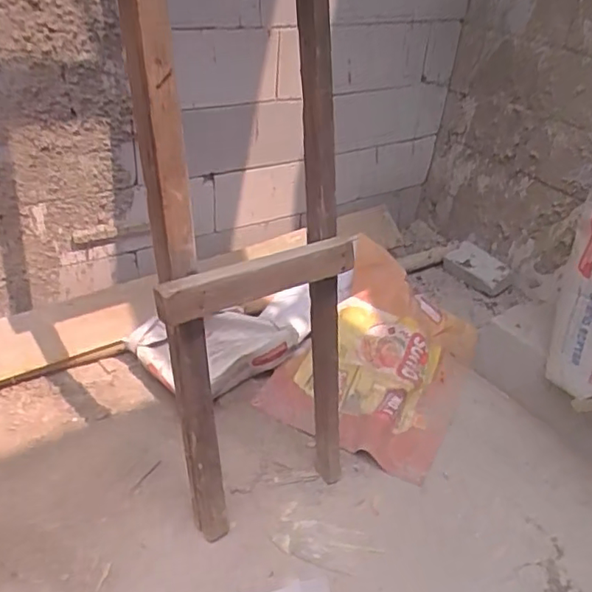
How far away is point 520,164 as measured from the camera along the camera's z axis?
206.1 cm

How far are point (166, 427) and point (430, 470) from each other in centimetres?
66.4

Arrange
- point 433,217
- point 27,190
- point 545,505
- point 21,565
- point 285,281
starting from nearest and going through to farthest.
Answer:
point 285,281 → point 21,565 → point 545,505 → point 27,190 → point 433,217

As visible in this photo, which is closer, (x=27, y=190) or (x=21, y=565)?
(x=21, y=565)

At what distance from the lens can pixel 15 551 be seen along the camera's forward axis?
1183mm

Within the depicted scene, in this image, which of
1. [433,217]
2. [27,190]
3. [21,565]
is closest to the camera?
[21,565]

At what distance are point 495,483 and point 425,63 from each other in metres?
1.47

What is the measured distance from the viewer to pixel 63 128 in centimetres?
145.2

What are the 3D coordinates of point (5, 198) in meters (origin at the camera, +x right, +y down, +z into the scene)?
(-0.710, -0.236, 1.483)

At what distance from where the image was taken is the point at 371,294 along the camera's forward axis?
181.4cm

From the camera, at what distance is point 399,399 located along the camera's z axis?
1.53 meters

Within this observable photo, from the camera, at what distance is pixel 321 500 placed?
1310 mm

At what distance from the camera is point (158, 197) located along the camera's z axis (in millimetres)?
955

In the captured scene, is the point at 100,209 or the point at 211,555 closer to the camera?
the point at 211,555

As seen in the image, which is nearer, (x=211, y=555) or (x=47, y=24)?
(x=211, y=555)

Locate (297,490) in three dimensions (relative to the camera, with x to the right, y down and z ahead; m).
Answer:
(0.004, 0.451, 1.328)

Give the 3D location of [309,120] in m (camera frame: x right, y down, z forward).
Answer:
(0.028, -0.347, 1.178)

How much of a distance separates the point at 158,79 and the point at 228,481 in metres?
0.88

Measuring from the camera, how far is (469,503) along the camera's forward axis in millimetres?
1305

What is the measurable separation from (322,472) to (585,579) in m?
0.60

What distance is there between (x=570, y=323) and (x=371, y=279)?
2.119 feet

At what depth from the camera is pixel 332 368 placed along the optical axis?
124.1 cm

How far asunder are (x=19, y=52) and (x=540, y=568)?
159.0 centimetres
